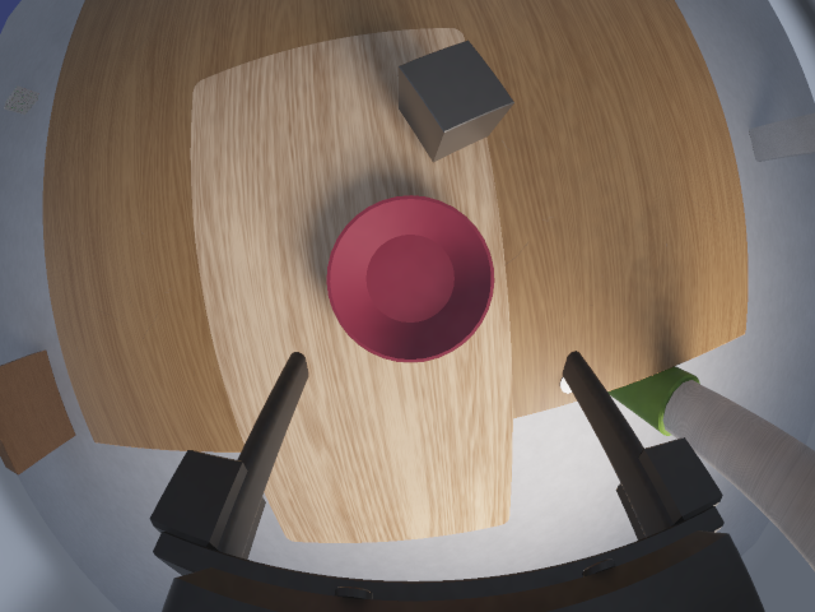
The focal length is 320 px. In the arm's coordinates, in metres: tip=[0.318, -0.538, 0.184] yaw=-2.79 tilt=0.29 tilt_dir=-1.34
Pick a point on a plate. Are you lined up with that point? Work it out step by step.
Plate: pixel (410, 278)
Going straight down, the gripper lands at: (414, 296)
Offset right in the picture ≈ -0.004 m
Offset up in the picture ≈ 0.016 m
Picture right, in the arm's axes = (cos(yaw), sin(yaw)) = (cos(-2.79), sin(-2.79)) = (-0.939, -0.344)
Picture up, in the arm's axes = (-sin(yaw), cos(yaw)) = (0.344, -0.939)
Move = offset right × picture right + offset up × picture up = -0.004 × (-0.939, -0.344) + 0.016 × (0.344, -0.939) = (0.009, -0.014) m
Target = tip + move = (0.318, -0.538) + (0.009, -0.014) = (0.327, -0.552) m
Distance to move = √(0.009² + (-0.014)²) = 0.017 m
Lined up (within 0.02 m)? 0.017 < 0.02, so yes
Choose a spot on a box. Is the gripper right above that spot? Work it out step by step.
Box: pixel (451, 98)
Going straight down, the gripper lands at: (414, 296)
Offset right in the picture ≈ 0.022 m
Offset up in the picture ≈ 0.148 m
Picture right, in the arm's axes = (cos(yaw), sin(yaw)) = (cos(-2.79), sin(-2.79)) = (-0.939, -0.344)
Picture up, in the arm's axes = (-sin(yaw), cos(yaw)) = (0.344, -0.939)
Move = offset right × picture right + offset up × picture up = 0.022 × (-0.939, -0.344) + 0.148 × (0.344, -0.939) = (0.030, -0.147) m
Target = tip + move = (0.318, -0.538) + (0.030, -0.147) = (0.348, -0.685) m
Distance to move = √(0.030² + (-0.147)²) = 0.150 m
Lined up (within 0.02 m)? 0.150 ≥ 0.02, so no
